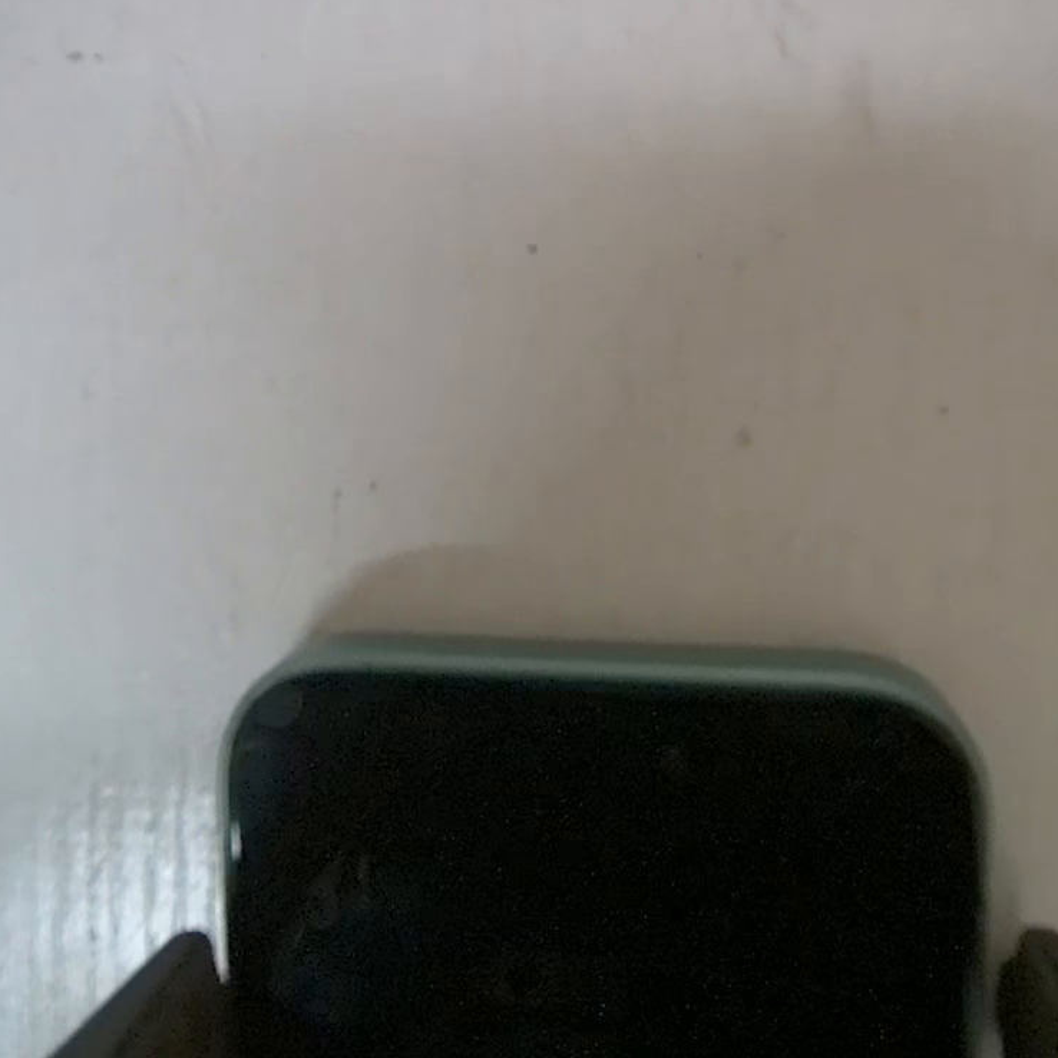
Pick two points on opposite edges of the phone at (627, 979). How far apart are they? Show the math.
Actual size ≈ 6.9 cm
Opposite edges: (230, 979), (979, 979)
Size in the image = 979 - 230 = 749 px
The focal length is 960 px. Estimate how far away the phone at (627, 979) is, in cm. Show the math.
Distance = focal length · actual size / size in the image = 960 · 6.9 / 749 = 8.8 cm
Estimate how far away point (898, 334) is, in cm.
9.2
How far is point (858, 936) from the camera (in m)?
0.087
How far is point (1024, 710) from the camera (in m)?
0.095
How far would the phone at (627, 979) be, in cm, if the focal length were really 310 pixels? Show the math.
Distance = focal length · actual size / size in the image = 310 · 6.9 / 749 = 2.9 cm
